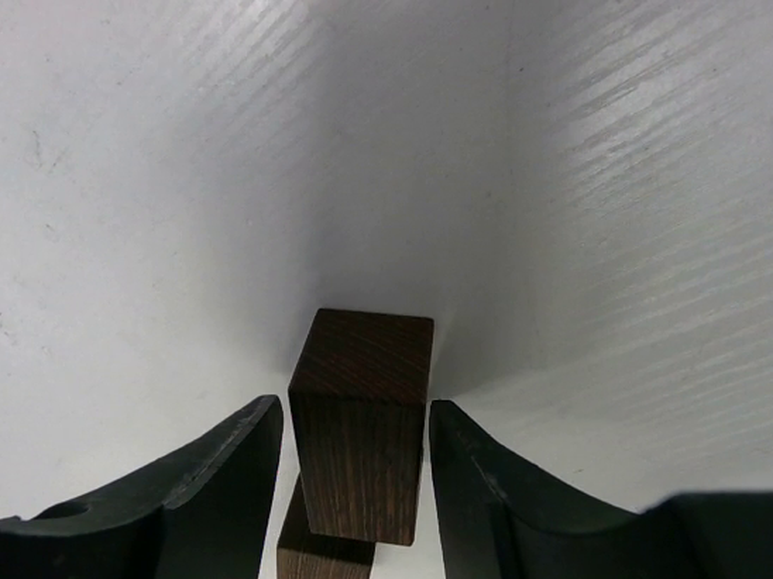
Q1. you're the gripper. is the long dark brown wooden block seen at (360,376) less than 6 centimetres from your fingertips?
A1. yes

